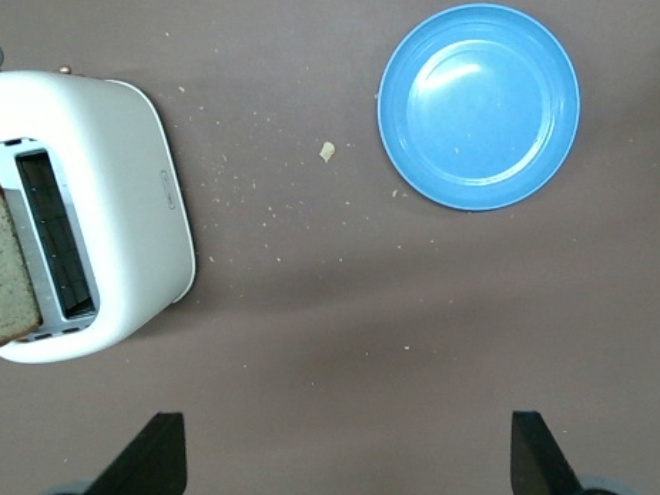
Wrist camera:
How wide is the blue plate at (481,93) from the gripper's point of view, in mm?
about 198 mm
